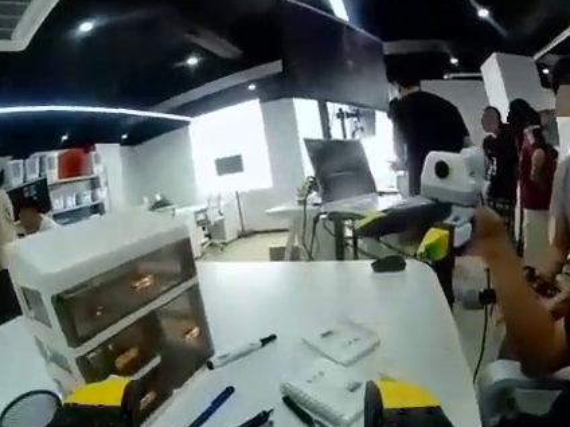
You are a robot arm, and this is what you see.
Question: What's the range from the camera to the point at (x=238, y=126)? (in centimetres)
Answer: 502.2

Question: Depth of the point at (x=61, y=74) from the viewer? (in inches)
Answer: 91.5

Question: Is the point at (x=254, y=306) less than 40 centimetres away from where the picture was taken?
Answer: no

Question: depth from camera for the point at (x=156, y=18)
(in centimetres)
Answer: 219.3

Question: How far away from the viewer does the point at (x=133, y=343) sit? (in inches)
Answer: 10.3

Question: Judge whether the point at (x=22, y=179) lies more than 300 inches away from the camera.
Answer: no

